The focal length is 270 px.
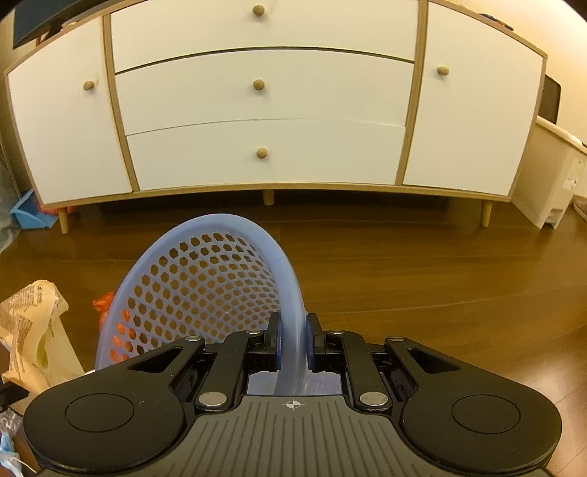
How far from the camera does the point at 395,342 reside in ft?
0.276

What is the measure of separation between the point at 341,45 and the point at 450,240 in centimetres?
54.9

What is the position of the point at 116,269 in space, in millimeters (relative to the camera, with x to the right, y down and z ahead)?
(-414, 37, 548)

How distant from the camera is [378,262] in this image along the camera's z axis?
0.579 m

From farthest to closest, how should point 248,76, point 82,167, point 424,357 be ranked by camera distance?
1. point 82,167
2. point 248,76
3. point 424,357

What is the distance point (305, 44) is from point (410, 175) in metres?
0.373

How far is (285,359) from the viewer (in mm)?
113

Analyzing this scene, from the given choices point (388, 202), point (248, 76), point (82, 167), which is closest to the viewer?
point (248, 76)

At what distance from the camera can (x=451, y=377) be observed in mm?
61

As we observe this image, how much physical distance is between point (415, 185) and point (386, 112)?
0.653 feet

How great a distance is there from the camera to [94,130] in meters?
0.449

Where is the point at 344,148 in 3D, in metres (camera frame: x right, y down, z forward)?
(0.108, -0.219, 0.533)

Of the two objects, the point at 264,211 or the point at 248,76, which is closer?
the point at 248,76

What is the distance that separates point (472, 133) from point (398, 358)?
658mm

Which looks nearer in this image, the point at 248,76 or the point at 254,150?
the point at 248,76

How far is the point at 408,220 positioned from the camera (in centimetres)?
70.6

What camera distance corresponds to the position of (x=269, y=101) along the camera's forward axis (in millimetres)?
461

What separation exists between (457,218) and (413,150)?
1.083ft

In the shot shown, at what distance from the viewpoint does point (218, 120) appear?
479 millimetres

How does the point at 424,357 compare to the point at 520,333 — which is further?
the point at 520,333

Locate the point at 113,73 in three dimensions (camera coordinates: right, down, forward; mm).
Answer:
(-364, -365, 374)

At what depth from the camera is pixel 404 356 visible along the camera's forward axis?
7.3cm

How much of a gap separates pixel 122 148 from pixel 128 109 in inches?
3.72
